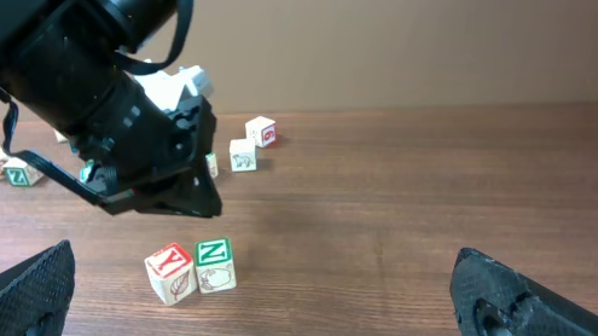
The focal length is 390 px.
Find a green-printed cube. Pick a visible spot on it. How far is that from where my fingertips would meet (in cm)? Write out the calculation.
Where the fingertips would meet: at (262, 266), depth: about 9.5 cm
Green-printed cube: at (214, 261), depth: about 31.8 cm
Ahead = object depth - fingertip depth = 31.8 - 9.5 = 22.3 cm
Right of the fingertips: about -3.9 cm
Down from the fingertips: about 7.8 cm
Distance = sqrt(ahead^2 + right^2 + down^2) = sqrt(22.3^2 + (-3.9)^2 + 7.8^2) = 23.9 cm
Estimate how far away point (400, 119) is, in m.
0.587
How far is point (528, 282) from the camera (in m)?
0.073
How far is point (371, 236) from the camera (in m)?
0.367
